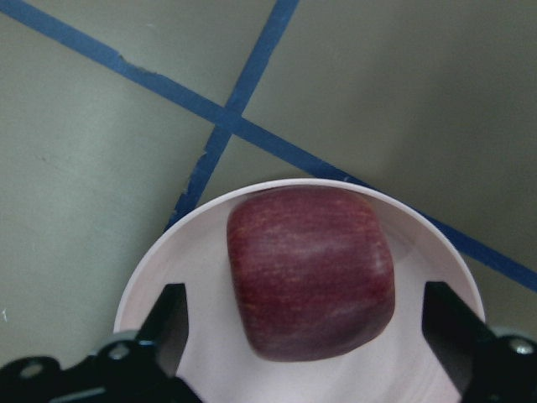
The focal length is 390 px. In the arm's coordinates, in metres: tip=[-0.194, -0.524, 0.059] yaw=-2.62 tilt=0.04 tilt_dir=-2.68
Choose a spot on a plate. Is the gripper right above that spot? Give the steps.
Plate: at (394, 368)
Spot straight below the gripper: (303, 295)
Offset right in the image ~ 0.059 m
Offset up in the image ~ -0.076 m
Image right, in the arm's axes = (cos(yaw), sin(yaw)) = (cos(-2.62), sin(-2.62)) = (-0.867, -0.498)
Image up, in the arm's axes = (-sin(yaw), cos(yaw)) = (0.498, -0.867)
Move = offset right * image right + offset up * image up = 0.059 * (-0.867, -0.498) + (-0.076) * (0.498, -0.867) = (-0.089, 0.037) m
Target = tip + move = (-0.194, -0.524) + (-0.089, 0.037) = (-0.283, -0.487) m
Length of the move = sqrt((-0.089)**2 + 0.037**2) = 0.096 m
Lined up (within 0.02 m)? 0.096 >= 0.02, so no
